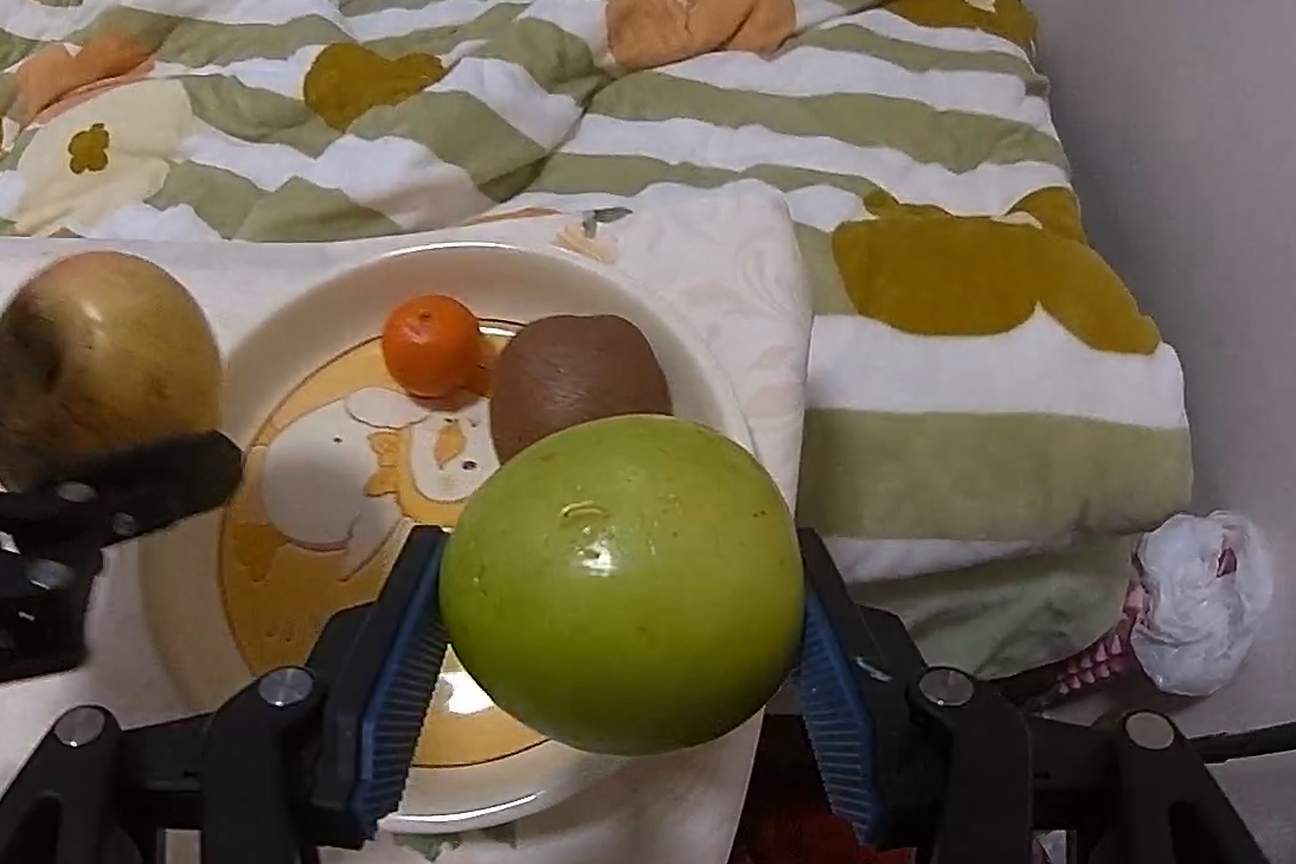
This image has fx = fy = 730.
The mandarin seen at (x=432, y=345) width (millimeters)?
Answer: Approximately 36 mm.
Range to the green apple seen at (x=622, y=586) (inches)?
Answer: Approximately 3.6 in.
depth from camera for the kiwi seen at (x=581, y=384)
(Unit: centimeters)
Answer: Approximately 21.5 cm.
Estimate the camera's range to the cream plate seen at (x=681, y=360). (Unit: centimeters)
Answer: Approximately 23.3 cm.
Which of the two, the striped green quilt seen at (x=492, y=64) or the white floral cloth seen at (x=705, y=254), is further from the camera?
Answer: The striped green quilt.
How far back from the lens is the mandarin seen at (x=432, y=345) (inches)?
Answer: Approximately 9.5 in.
